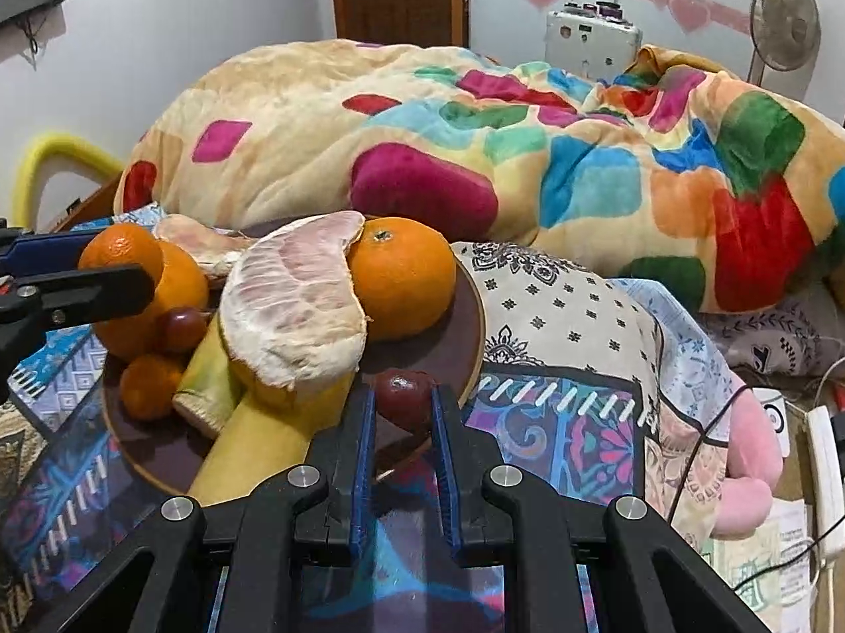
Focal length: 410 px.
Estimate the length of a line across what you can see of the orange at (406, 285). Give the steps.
Physical span ~ 5.4 cm
Edge pixels: (390, 217), (418, 332)
Span in pixels = sqrt((418 - 390)**2 + (332 - 217)**2) = 118 px
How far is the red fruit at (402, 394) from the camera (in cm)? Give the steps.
Physical span ~ 1.7 cm
Edge pixels: (399, 427), (405, 371)
Span in pixels = sqrt((405 - 399)**2 + (427 - 371)**2) = 56 px
Depth = focal length * physical span / span in pixels = 410 * 1.7 / 56 = 12.4 cm
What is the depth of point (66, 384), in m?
0.188
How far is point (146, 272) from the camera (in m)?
0.123
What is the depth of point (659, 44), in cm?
128.1
